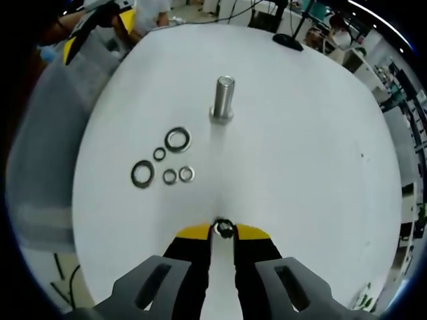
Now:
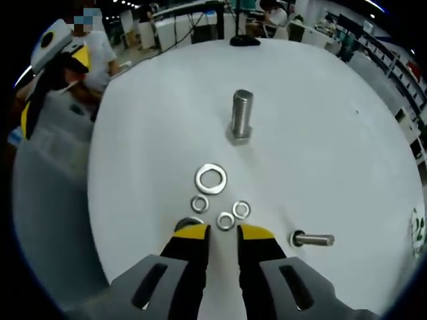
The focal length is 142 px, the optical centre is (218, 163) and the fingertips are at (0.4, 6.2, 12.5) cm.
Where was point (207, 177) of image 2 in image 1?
[176, 137]
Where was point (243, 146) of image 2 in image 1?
[219, 126]
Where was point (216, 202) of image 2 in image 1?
[172, 158]
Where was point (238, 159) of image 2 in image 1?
[208, 134]
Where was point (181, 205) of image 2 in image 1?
[148, 149]
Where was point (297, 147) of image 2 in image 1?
[271, 151]
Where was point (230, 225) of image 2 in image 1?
[172, 181]
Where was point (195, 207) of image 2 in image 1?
[156, 155]
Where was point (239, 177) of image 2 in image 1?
[200, 148]
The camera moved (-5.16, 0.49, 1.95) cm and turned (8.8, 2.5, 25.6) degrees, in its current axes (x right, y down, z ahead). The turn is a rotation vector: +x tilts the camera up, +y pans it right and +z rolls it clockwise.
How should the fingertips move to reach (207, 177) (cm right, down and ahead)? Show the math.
Match in image 1: (176, 137)
Lens distortion: small
With the camera's turn undone = (176, 137) rotated by (-8.8, -2.5, -25.6) degrees = (167, 180)
Parallax in x = 167 - 207 = -40 px
Pixels from centre = 167 - 218 = -51 px
Depth = (focal length * move right - pixels from centre * move ahead) / parallax = (142 * (-5.16) - (-51) * 1.95) / (-40) = (-732.72 - (-99.45)) / (-40) = -633.27 / (-40) = 15.8 cm
Right of the camera = (x - centre x) * depth / focal length = (207 - 218) * 15.8 / 142 = -1.2 cm
Down from the camera = (y - centre y) * depth / focal length = (177 - 163) * 15.8 / 142 = 1.6 cm
From the fingertips = (right, down, depth) - fingertips = (-1.2, 1.6, 15.8) - (0.4, 6.2, 12.5) = (-1.6, -4.6, 3.3) cm
Between the fingers? no
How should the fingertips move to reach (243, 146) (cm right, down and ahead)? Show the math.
Match in image 1: (219, 126)
Lens distortion: small
With the camera's turn undone = (219, 126) rotated by (-8.8, -2.5, -25.6) degrees = (202, 152)
Parallax in x = 202 - 243 = -41 px
Pixels from centre = 202 - 218 = -16 px
Depth = (focal length * move right - pixels from centre * move ahead) / parallax = (142 * (-5.16) - (-16) * 1.95) / (-41) = (-732.72 - (-31.2)) / (-41) = -701.52 / (-41) = 17.1 cm
Right of the camera = (x - centre x) * depth / focal length = (243 - 218) * 17.1 / 142 = 3.0 cm
Down from the camera = (y - centre y) * depth / focal length = (146 - 163) * 17.1 / 142 = -2.0 cm
From the fingertips = (right, down, depth) - fingertips = (3.0, -2.0, 17.1) - (0.4, 6.2, 12.5) = (2.6, -8.2, 4.6) cm
Between the fingers? no
